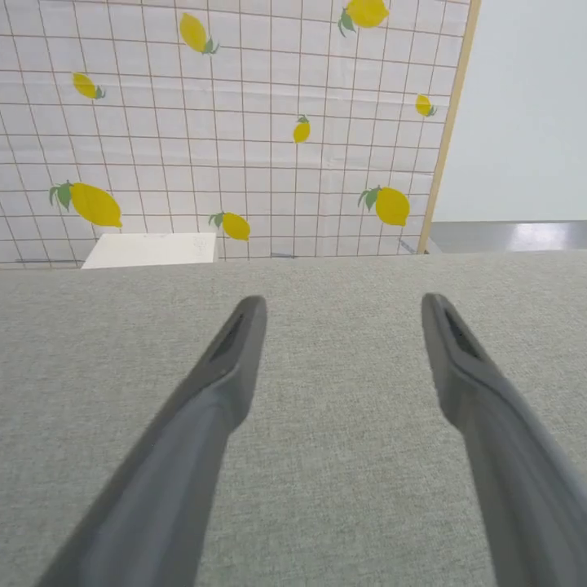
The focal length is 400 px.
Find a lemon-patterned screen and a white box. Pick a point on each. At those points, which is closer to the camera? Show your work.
Lemon-patterned screen: pixel (134, 121), depth ≈ 67.6 cm
White box: pixel (152, 250), depth ≈ 74.4 cm
Compare the depths: 67.6 < 74.4
Answer: lemon-patterned screen
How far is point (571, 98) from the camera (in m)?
0.995
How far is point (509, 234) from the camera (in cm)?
120.7
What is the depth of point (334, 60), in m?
0.686
